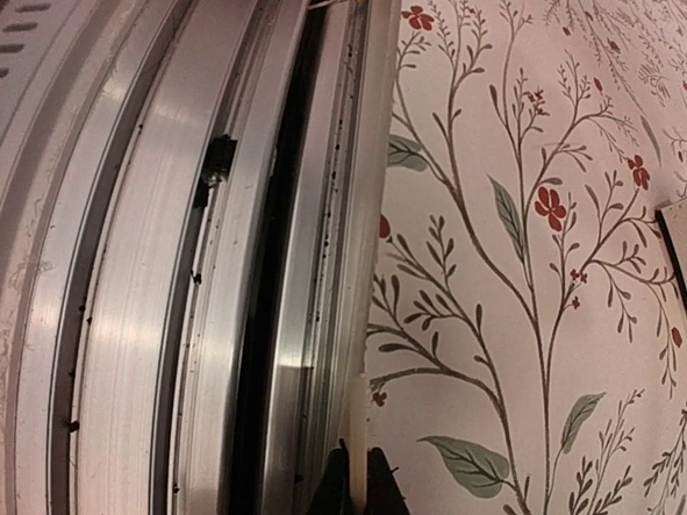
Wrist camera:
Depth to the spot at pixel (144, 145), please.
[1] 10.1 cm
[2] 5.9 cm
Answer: [1]
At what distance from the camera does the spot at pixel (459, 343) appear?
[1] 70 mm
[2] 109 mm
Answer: [2]
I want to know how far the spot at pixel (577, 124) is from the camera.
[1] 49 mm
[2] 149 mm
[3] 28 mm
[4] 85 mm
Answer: [2]
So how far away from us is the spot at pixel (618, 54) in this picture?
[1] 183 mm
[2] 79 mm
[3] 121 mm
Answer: [1]
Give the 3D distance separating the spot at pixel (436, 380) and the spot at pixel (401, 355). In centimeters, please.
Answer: 1.3 cm
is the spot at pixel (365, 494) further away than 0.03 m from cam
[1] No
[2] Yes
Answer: [2]
